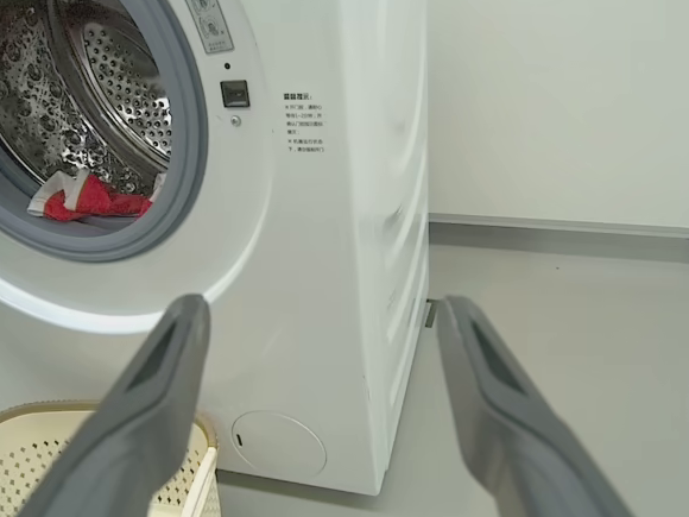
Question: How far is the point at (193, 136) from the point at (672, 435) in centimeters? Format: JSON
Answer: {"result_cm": 65.2}

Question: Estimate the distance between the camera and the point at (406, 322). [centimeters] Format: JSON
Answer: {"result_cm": 76.0}

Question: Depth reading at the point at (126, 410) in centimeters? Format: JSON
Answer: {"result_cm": 8.2}

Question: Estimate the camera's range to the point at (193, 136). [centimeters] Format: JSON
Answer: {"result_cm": 47.9}

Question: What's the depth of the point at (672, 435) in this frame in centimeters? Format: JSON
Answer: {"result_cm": 71.1}

